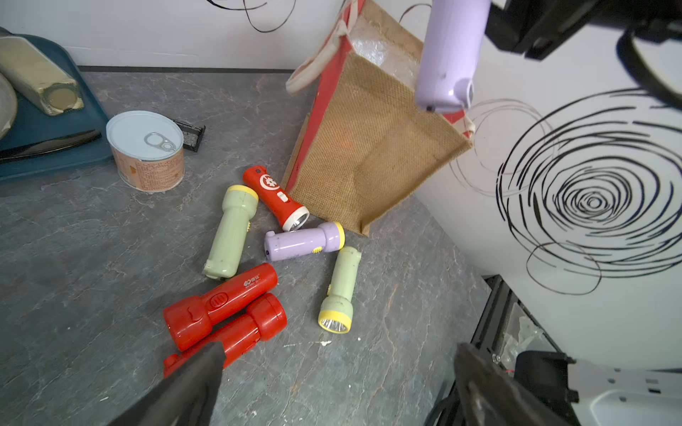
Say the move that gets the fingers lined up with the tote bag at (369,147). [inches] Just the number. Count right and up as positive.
[+1.8, +0.5]

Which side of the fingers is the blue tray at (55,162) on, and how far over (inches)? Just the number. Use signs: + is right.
-13.2

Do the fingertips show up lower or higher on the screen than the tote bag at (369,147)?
lower

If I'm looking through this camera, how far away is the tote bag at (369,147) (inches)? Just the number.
13.7

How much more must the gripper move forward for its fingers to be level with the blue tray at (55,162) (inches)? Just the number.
8.5

